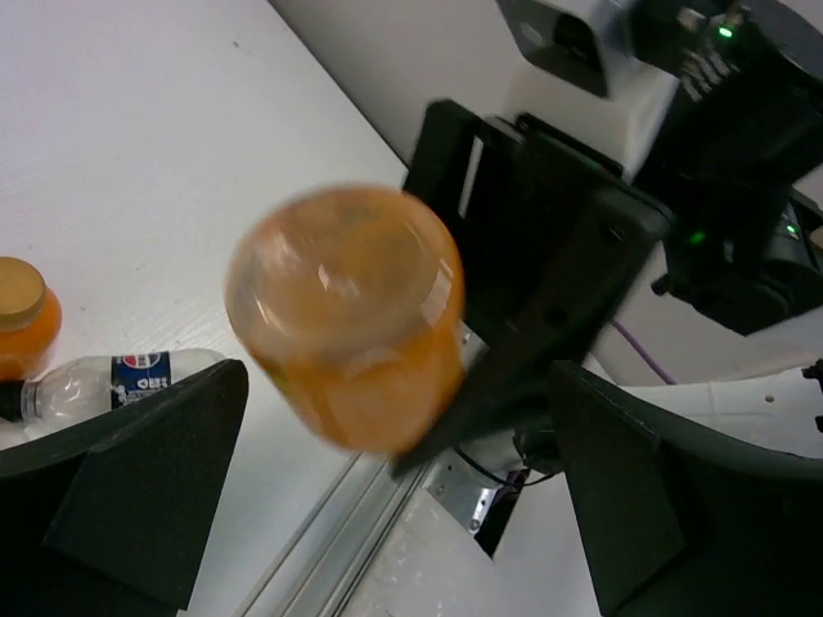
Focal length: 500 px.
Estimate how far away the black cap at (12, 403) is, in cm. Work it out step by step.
Real span ≈ 2.7 cm
Opposite edges: (12, 381), (12, 420)
Span in pixels = 420 − 381 = 39 px
Depth = focal length × real span / span in pixels = 500 × 2.7 / 39 = 34.6 cm
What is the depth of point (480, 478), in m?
0.59
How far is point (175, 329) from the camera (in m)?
0.45
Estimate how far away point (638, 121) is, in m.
0.17
